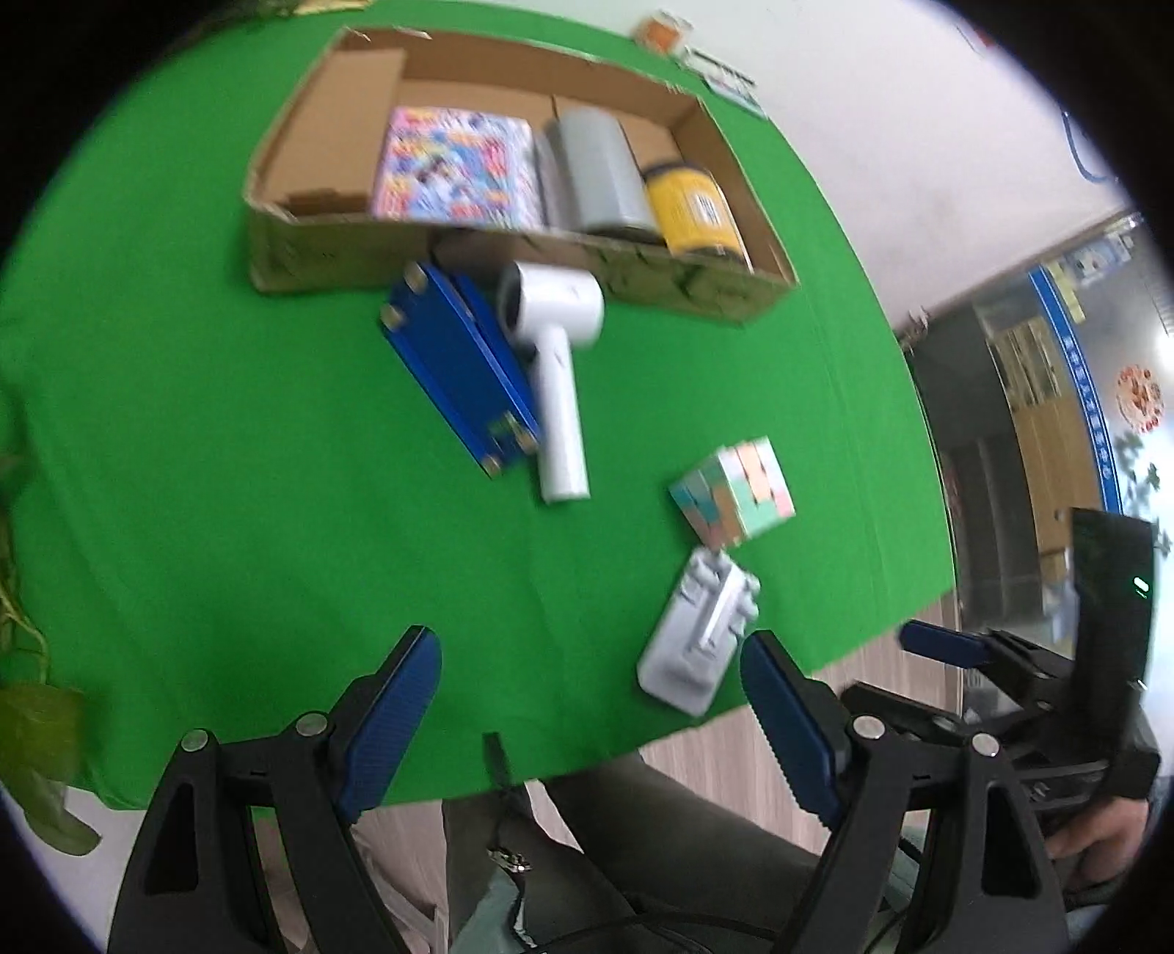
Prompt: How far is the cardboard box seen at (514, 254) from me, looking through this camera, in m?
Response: 0.257

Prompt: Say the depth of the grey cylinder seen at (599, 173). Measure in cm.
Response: 25.9

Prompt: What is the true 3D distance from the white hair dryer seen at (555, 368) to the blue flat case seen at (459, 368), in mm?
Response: 56

